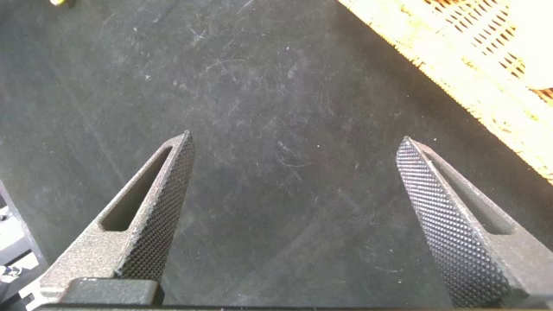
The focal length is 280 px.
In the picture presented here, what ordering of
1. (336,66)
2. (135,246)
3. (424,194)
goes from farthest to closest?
(336,66)
(424,194)
(135,246)

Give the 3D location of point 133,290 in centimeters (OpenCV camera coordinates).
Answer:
(-3.4, 3.2, 6.6)

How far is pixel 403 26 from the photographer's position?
0.230 metres

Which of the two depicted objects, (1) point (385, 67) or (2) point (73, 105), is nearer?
(1) point (385, 67)

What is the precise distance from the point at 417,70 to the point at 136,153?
312 mm

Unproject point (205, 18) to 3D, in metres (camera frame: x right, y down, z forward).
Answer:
(-0.080, -0.160, 0.320)

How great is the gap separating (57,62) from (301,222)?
14.94 inches

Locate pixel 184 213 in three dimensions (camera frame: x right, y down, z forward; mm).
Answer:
(-98, 60, 304)

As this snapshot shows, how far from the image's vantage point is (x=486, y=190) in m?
0.239

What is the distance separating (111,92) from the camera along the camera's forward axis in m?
0.343

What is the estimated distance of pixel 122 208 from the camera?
0.302 feet

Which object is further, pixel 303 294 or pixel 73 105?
pixel 73 105

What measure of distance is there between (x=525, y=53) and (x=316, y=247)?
0.791 feet

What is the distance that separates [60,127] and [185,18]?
0.214 m

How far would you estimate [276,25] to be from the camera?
297mm

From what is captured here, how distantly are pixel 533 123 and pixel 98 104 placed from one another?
427 millimetres

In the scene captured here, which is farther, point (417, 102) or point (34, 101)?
point (34, 101)

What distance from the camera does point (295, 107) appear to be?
0.284 m

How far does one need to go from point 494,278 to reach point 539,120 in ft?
0.552

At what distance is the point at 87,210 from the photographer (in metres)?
0.337

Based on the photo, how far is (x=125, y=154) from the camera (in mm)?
330

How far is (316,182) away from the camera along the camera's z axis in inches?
10.71

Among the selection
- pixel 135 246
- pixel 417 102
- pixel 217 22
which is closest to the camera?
pixel 135 246
